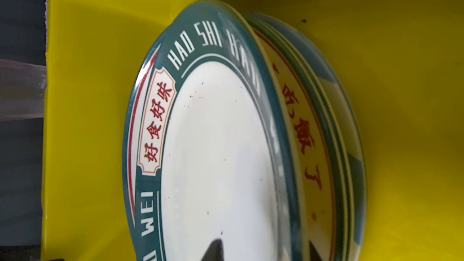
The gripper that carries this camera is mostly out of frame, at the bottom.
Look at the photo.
How far away does the green-lettered plate near (216, 139) sit from the point where this was shot? -> About 145 mm
how much to move the arm left or right and up or down so it lines up with the green-lettered plate near (216, 139) -> 23 mm to the left, 6 mm up
